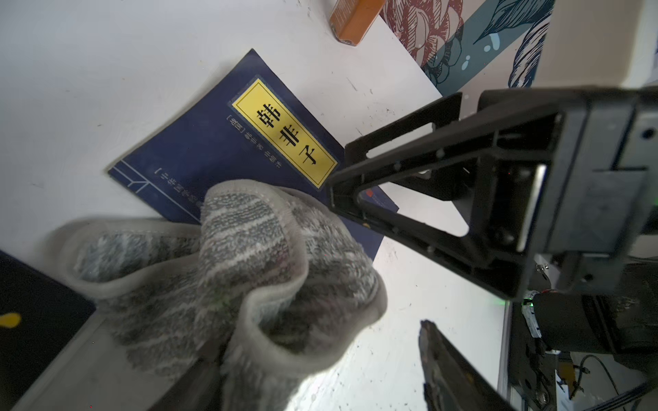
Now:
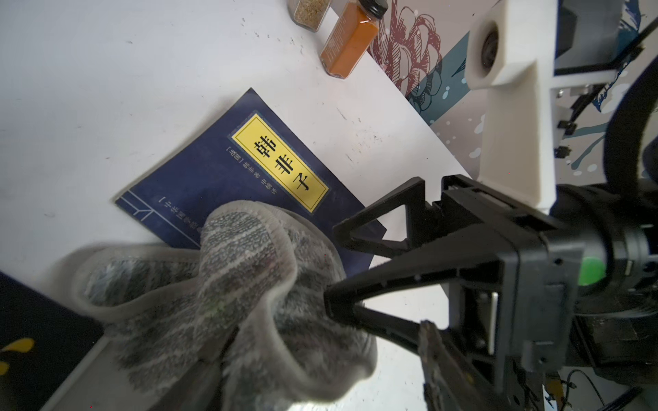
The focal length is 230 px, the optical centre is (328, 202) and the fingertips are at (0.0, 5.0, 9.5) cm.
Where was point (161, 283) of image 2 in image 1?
[159, 259]
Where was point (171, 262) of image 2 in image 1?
[169, 237]
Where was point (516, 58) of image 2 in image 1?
out of view
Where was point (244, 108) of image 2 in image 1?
[246, 72]
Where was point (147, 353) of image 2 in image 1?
[146, 330]
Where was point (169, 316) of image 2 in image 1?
[167, 293]
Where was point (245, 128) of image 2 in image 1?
[246, 94]
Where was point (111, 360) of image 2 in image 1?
[107, 336]
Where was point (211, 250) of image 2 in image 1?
[216, 235]
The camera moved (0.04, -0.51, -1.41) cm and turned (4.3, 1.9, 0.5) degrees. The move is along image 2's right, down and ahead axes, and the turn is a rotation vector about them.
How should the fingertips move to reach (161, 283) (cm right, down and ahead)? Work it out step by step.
In image 1: (159, 259)
Lens distortion: small
Without the rotation = (159, 259) rotated by (-4.3, -1.9, -0.5) degrees = (144, 281)
Parallax in x = 144 - 161 = -17 px
Pixels from centre = 144 - 328 = -184 px
Depth = (focal length * move right - pixels from centre * move ahead) / parallax = (230 * 0.04 - (-184) * (-1.41)) / (-17) = (9.2 - 259.44) / (-17) = -250.24 / (-17) = 14.7 cm
Right of the camera ~ -10.6 cm
Down from the camera ~ 4.9 cm
From the fingertips = (right, down, depth) - fingertips = (-10.6, 4.9, 14.7) - (0.0, 5.0, 9.5) = (-10.6, -0.1, 5.2) cm
Between the fingers? no
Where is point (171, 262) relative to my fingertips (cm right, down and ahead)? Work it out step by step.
In image 1: (169, 237)
Lens distortion: small
Without the rotation = (169, 237) rotated by (-4.3, -1.9, -0.5) degrees = (155, 257)
Parallax in x = 155 - 171 = -16 px
Pixels from centre = 155 - 328 = -173 px
Depth = (focal length * move right - pixels from centre * move ahead) / parallax = (230 * 0.04 - (-173) * (-1.41)) / (-16) = (9.2 - 243.93) / (-16) = -234.73 / (-16) = 14.7 cm
Right of the camera ~ -10.0 cm
Down from the camera ~ 3.6 cm
From the fingertips = (right, down, depth) - fingertips = (-10.0, 3.6, 14.7) - (0.0, 5.0, 9.5) = (-10.0, -1.4, 5.2) cm
Between the fingers? no
